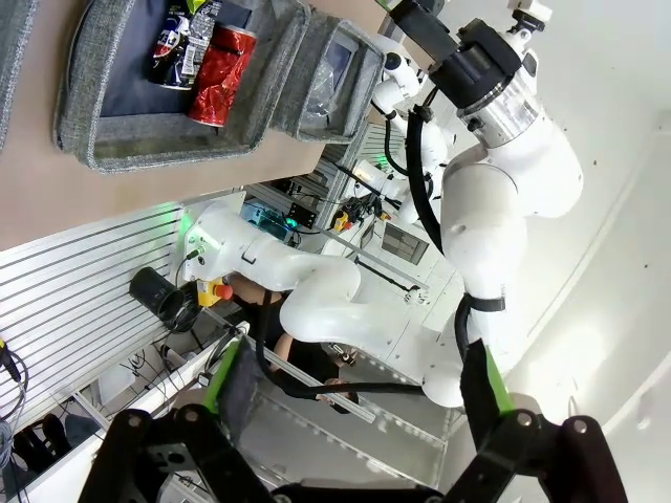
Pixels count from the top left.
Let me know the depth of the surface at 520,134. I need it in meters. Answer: Somewhere near 0.355 m.
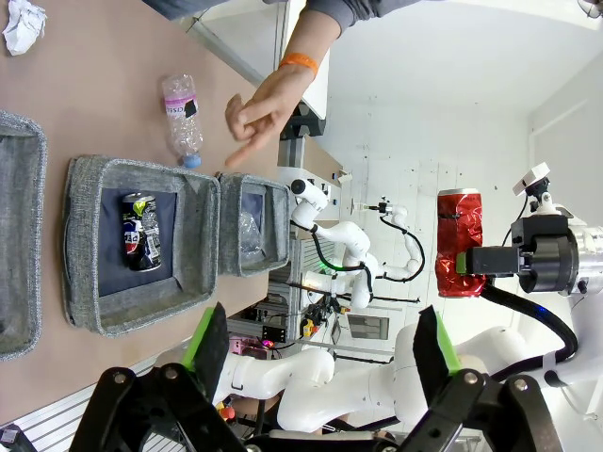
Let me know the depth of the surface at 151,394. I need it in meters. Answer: Somewhere near 0.094 m.
